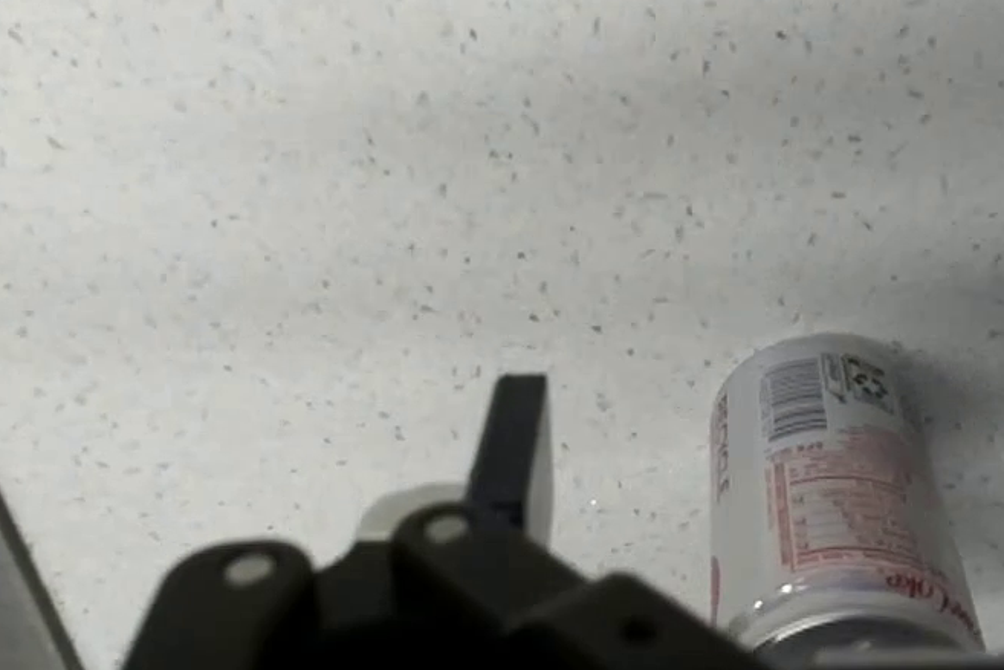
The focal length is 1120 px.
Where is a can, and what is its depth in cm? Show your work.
Position in the image: (832, 496)
Edges: (710, 502), (935, 490)
Apparent span = sqrt((935 - 710)**2 + (502 - 490)**2) = 225 px
Real span ~ 5.2 cm
Distance = focal length * real span / apparent span = 1120 * 5.2 / 225 = 25.9 cm
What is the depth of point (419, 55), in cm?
27.2
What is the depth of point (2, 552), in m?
0.35
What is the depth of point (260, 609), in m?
0.10
